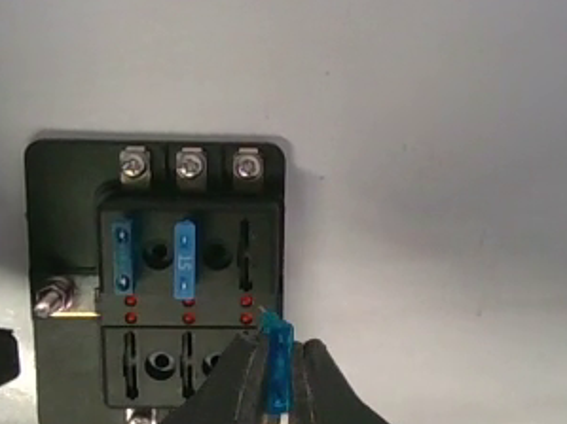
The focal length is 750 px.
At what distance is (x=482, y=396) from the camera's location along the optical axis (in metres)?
0.223

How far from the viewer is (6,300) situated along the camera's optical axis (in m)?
0.216

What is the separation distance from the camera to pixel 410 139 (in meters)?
0.210

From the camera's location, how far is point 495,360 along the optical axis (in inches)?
8.70

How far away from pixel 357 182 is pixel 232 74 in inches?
1.80

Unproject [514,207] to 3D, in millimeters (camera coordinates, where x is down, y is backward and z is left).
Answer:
(-1, -214, -67)

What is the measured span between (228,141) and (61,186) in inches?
1.87

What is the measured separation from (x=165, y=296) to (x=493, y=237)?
0.095 m

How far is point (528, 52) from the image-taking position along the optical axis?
0.207 meters

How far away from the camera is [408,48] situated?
206 millimetres

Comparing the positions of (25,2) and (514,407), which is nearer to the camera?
(25,2)

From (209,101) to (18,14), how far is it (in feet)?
0.183

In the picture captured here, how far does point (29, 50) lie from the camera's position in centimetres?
20.5

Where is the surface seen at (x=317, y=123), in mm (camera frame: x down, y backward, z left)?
(-24, -209, -10)

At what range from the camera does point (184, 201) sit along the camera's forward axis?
0.196 m

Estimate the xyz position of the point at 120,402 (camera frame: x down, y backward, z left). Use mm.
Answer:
(55, -213, 47)

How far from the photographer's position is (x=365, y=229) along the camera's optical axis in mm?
214

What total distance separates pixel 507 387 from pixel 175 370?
100 mm

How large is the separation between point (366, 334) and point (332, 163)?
51 millimetres
